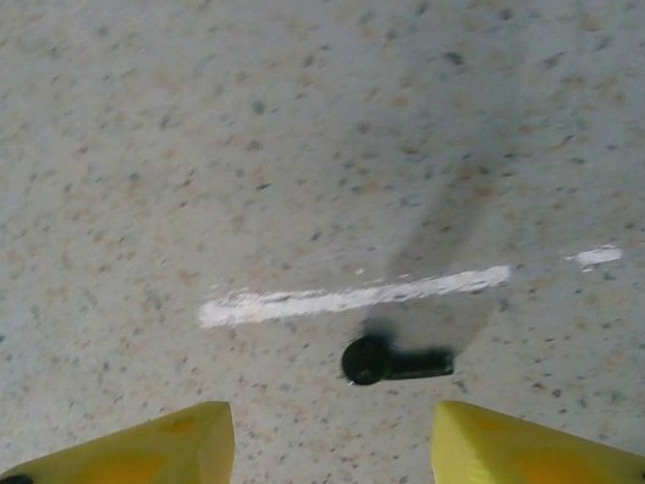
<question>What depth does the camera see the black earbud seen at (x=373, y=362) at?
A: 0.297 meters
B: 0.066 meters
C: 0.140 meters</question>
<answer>C</answer>
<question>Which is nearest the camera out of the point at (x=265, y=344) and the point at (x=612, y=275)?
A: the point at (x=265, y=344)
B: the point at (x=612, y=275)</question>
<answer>B</answer>
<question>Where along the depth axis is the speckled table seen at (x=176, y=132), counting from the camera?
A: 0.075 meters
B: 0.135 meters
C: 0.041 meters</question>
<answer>B</answer>
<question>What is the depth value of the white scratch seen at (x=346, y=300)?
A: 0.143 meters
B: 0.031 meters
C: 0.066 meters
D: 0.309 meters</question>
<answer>A</answer>
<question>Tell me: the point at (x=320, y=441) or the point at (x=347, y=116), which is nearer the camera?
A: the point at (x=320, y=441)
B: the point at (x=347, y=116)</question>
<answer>B</answer>
